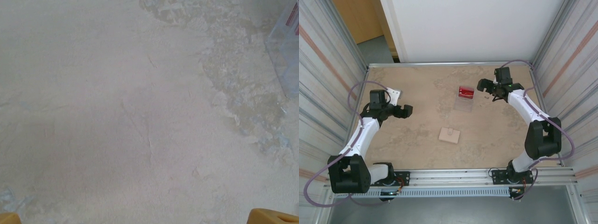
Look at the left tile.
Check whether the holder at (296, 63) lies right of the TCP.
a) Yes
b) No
a
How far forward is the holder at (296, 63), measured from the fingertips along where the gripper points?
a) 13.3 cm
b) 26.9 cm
b
